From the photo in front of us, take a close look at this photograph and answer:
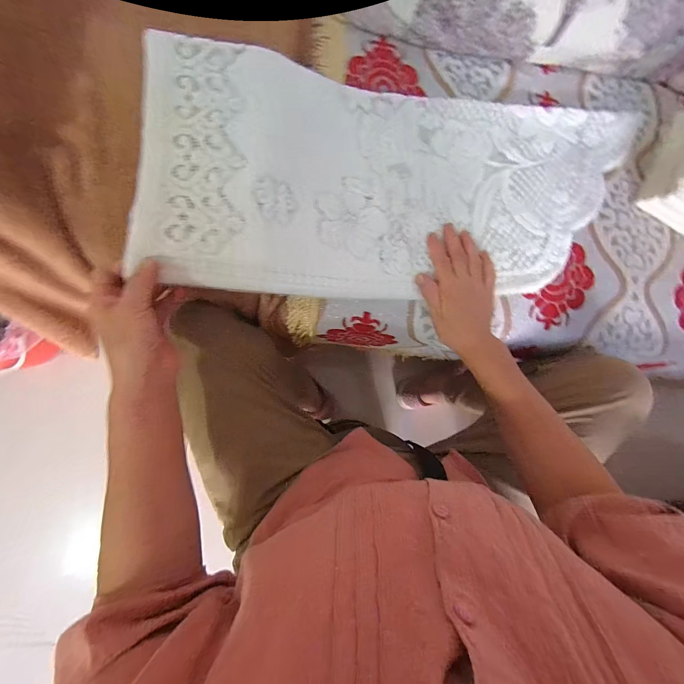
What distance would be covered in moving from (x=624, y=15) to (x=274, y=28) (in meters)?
0.49

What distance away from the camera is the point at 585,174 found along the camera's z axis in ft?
1.67

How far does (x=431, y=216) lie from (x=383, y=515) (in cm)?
40.0

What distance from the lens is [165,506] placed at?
294 millimetres

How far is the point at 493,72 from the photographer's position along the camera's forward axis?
513 mm

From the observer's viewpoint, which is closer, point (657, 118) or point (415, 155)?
point (415, 155)

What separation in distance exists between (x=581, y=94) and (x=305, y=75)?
18.97 inches

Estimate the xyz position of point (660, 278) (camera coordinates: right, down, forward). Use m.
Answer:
(0.532, -0.106, 0.516)

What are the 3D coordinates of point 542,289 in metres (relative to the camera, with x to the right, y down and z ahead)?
(0.309, -0.080, 0.476)

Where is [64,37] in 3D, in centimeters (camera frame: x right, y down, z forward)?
(-30.9, -34.0, 34.4)

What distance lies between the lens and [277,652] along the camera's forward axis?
6.73 inches

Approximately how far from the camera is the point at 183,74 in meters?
0.38

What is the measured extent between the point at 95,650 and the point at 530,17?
2.748ft

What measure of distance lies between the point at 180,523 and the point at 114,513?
5.9 cm

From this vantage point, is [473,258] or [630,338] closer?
[473,258]

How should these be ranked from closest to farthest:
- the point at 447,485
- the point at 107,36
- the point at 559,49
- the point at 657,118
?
the point at 447,485 < the point at 107,36 < the point at 559,49 < the point at 657,118

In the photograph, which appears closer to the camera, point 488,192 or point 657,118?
point 488,192

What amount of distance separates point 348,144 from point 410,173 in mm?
101

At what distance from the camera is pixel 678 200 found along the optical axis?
48.1cm

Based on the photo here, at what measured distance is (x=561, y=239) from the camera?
487mm

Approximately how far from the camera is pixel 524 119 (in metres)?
0.50

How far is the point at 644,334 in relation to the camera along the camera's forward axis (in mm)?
512

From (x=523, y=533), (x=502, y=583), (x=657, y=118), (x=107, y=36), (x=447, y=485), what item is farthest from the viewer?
(x=657, y=118)
